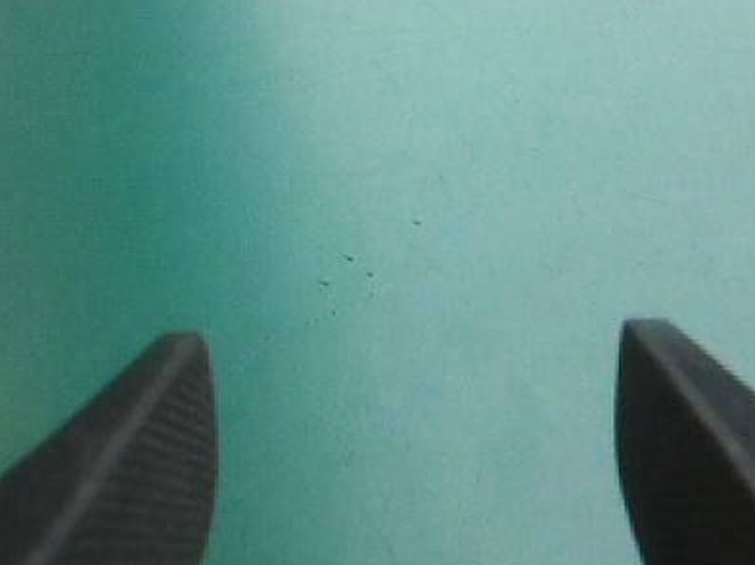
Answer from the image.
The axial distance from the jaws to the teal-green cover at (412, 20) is 12.3 inches.
